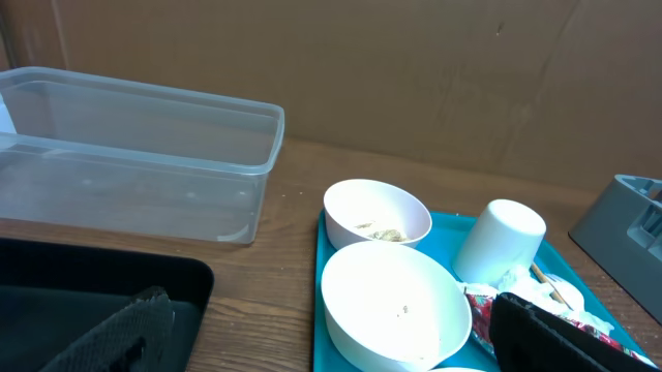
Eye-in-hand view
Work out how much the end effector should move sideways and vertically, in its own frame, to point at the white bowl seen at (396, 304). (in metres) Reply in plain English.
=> The in-plane displacement from the gripper axis to the white bowl seen at (396, 304) amounts to 0.059 m right and 0.158 m down.
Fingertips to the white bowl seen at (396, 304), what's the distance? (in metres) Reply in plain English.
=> The gap from the gripper tips to the white bowl seen at (396, 304) is around 0.230 m.
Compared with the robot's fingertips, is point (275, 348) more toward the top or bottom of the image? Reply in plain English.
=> Point (275, 348) is nearer the bottom of the image than the robot's fingertips.
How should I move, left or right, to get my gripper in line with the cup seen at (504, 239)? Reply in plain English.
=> To line up with the cup seen at (504, 239), the gripper must shift right.
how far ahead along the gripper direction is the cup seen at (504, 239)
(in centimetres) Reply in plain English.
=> Along the gripper's pointing direction, the cup seen at (504, 239) lies ahead of the fingertips by 19.8 cm.
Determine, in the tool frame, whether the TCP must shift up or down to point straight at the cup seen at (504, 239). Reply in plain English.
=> In the gripper's frame, pointing straight at the cup seen at (504, 239) requires the gripper to move down.
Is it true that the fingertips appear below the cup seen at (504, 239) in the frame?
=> Yes.
